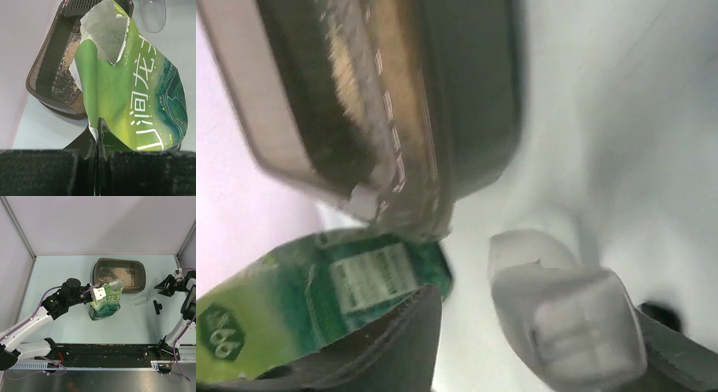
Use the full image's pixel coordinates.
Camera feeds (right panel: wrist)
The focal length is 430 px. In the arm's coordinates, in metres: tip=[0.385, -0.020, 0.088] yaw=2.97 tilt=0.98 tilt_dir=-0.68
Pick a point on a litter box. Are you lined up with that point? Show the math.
Litter box: at (382, 89)
Spot straight below the gripper: (645, 236)
Gap right in the picture ~ -0.087 m
Gap up in the picture ~ 0.060 m
Picture right, in the arm's axes = (cos(yaw), sin(yaw)) = (cos(2.97), sin(2.97)) = (-0.985, 0.171)
Picture up, in the arm's axes = (-sin(yaw), cos(yaw)) = (-0.171, -0.985)
Move = gap right * picture right + gap up * picture up = -0.087 * (-0.985, 0.171) + 0.060 * (-0.171, -0.985) = (0.075, -0.074) m
Target = tip + move = (0.385, -0.020) + (0.075, -0.074) = (0.460, -0.094) m
Length of the move = sqrt(0.075**2 + (-0.074)**2) = 0.105 m
Lined up (within 0.02 m)? 0.105 >= 0.02, so no
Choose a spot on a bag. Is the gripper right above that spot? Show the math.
Bag: at (295, 296)
Spot straight below the gripper: (645, 236)
Gap right in the picture ~ -0.240 m
Gap up in the picture ~ -0.111 m
Picture right, in the arm's axes = (cos(yaw), sin(yaw)) = (cos(2.97), sin(2.97)) = (-0.985, 0.171)
Picture up, in the arm's axes = (-sin(yaw), cos(yaw)) = (-0.171, -0.985)
Move = gap right * picture right + gap up * picture up = -0.240 * (-0.985, 0.171) + (-0.111) * (-0.171, -0.985) = (0.255, 0.068) m
Target = tip + move = (0.385, -0.020) + (0.255, 0.068) = (0.640, 0.048) m
Length of the move = sqrt(0.255**2 + 0.068**2) = 0.264 m
Lined up (within 0.02 m)? 0.264 >= 0.02, so no
